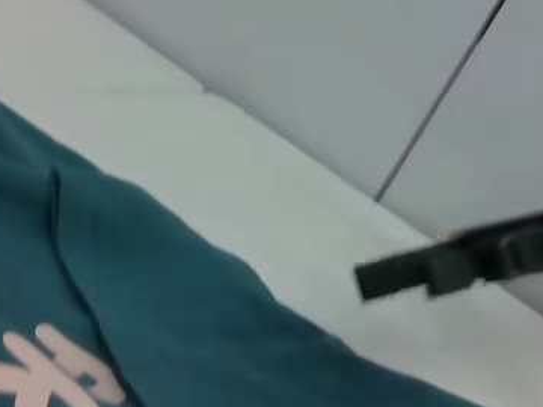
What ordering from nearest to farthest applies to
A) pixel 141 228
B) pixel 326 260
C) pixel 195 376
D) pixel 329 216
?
pixel 195 376
pixel 141 228
pixel 326 260
pixel 329 216

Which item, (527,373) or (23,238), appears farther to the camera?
(527,373)

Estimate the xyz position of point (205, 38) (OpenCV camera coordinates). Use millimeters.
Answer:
(-63, -159, 873)

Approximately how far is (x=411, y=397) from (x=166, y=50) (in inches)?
21.07

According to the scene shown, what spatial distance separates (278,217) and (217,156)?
8.4cm

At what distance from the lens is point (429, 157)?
2.632ft

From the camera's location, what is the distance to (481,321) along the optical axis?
677 mm

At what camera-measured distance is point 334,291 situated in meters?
0.580

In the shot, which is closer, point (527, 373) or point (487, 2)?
point (527, 373)

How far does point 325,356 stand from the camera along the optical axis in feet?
1.505

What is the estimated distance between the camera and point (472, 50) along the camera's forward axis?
0.777m

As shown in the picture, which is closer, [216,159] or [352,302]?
[352,302]

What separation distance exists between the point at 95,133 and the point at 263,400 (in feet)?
0.864

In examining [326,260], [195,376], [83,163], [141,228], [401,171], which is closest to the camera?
[195,376]

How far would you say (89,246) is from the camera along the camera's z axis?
433mm

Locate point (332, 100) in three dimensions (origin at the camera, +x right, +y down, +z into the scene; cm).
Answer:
(5.5, -9.4, 83.0)

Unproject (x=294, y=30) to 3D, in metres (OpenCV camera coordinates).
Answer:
(0.021, -0.158, 0.836)

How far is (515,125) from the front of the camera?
0.771 metres

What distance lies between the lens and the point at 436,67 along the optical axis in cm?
79.0

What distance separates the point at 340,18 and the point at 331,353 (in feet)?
1.411

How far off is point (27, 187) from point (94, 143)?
14.9cm

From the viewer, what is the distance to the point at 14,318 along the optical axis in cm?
36.5

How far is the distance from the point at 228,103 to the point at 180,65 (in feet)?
0.228
